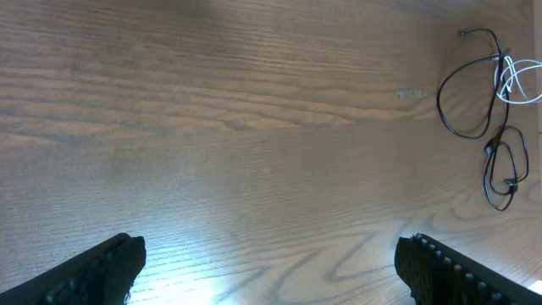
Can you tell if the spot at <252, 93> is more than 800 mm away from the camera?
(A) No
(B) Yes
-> A
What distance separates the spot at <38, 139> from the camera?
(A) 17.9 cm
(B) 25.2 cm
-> B
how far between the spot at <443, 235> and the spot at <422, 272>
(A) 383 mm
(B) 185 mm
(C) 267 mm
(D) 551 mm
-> D
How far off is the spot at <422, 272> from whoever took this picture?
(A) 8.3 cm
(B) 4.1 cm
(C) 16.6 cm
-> A
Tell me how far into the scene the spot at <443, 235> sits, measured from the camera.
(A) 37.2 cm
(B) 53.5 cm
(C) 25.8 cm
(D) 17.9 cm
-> B
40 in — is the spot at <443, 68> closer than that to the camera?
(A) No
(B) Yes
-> B
